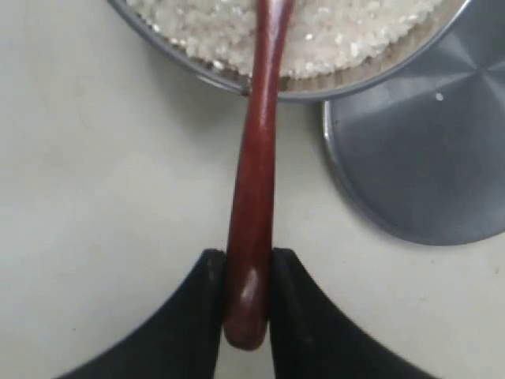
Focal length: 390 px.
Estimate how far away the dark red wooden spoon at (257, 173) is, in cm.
10.5
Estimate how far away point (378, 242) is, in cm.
23.9
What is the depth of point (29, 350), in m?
0.19
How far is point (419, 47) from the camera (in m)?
0.13
